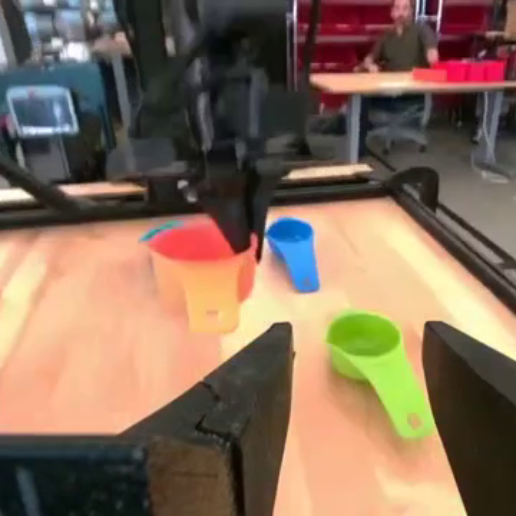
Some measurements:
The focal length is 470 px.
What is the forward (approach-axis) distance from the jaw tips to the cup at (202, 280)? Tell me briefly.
18.9 cm in the pointing direction.

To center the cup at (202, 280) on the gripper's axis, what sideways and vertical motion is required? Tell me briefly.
Shift 8.3 cm left and 6.5 cm down.

